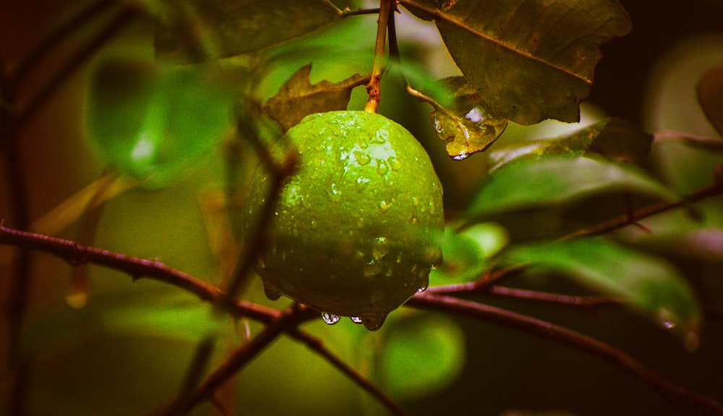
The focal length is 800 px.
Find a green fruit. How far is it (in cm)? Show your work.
Position in the image: (351, 218)
Endpoints: (338, 320), (366, 113)
Size in the image = √((366 - 338)² + (320 - 113)²) = 209 px
Physical size ≈ 4.8 cm
Depth = focal length × physical size / size in the image = 800 × 4.8 / 209 = 18.4 cm
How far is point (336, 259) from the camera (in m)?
0.182
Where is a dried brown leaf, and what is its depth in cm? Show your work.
Position in the image: (309, 97)
Endpoints: (264, 109), (368, 79)
Size in the image = √((368 - 264)² + (109 - 79)²) = 108 px
Physical size ≈ 2.9 cm
Depth = focal length × physical size / size in the image = 800 × 2.9 / 108 = 21.5 cm
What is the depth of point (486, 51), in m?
0.195
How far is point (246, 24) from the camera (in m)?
0.212
